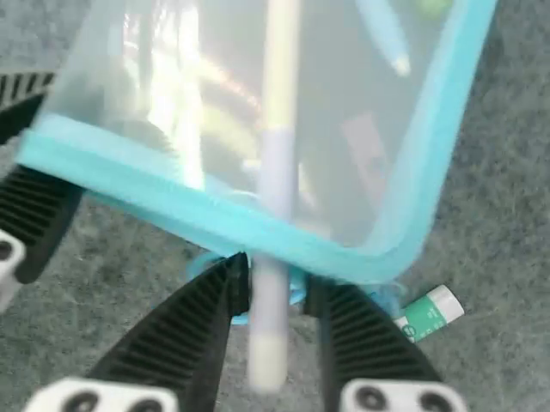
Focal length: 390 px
1. Find the depth of the glue stick seen at (431,313). A rough figure will do. Say it as you would aloud.
Two hundred twenty-five millimetres
2. Find the depth of the pale pen seen at (268,336). A rough figure will do. Say it as you would aloud.
One hundred twenty-five millimetres
3. Find the depth of the point at (118,378). A rough figure will do. Say it as you would aloud.
Seventy-seven millimetres
4. Find the depth of the point at (381,42). A rough figure will do. Say it as you would aloud.
One hundred ninety-four millimetres
